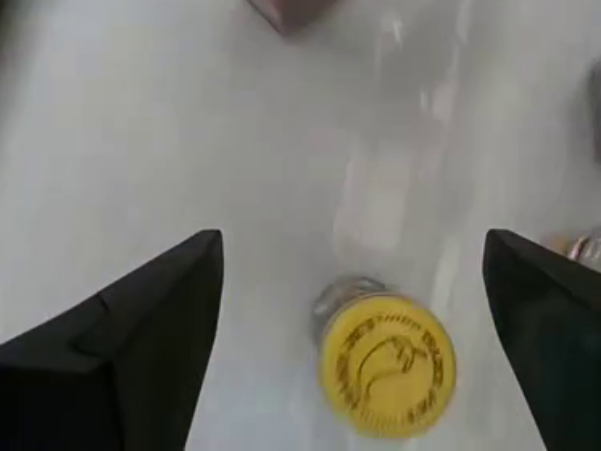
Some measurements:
Report the yellow lid's offset above or below the gripper's aim line in the gripper frame.
1) down 68 mm
2) up 68 mm
1)
What forward distance along the tool axis separates the fingertips from the yellow lid?
1) 28 mm
2) 52 mm
3) 172 mm
4) 95 mm
2)
Which way must you shift to be aligned with the yellow lid: left or right?
1) left
2) right
2)
